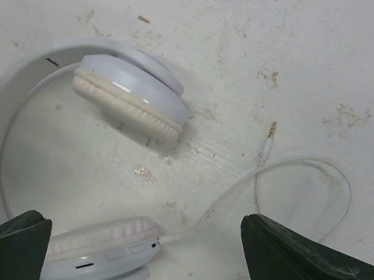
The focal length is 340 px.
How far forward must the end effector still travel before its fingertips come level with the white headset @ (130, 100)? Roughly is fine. Approximately 10 cm.
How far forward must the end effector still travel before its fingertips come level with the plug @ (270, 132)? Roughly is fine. Approximately 12 cm.
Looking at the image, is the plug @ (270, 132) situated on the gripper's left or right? Right.
